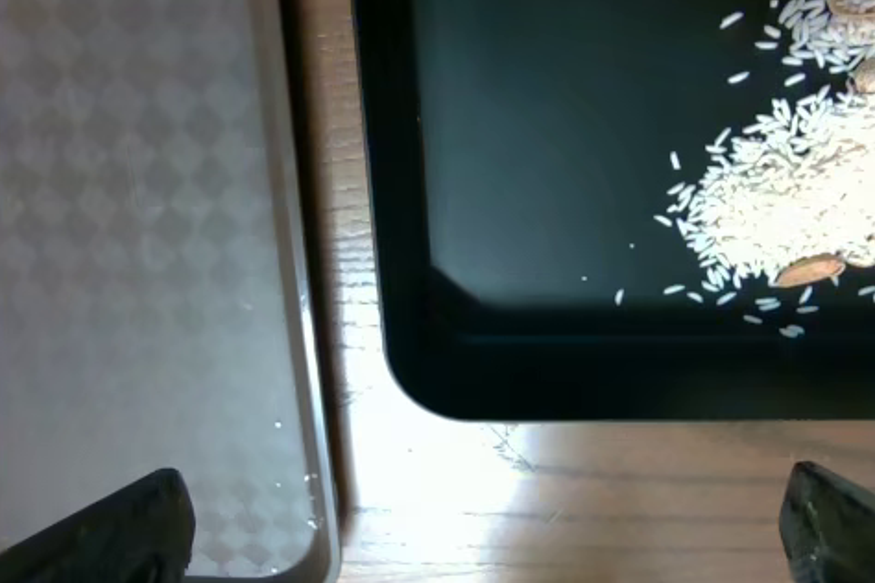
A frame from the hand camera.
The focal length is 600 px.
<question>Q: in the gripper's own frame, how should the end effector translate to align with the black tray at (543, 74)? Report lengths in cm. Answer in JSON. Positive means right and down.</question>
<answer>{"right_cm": 2.1, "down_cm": -5.7}</answer>
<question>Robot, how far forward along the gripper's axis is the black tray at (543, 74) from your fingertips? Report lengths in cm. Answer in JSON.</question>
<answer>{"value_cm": 13.0}</answer>
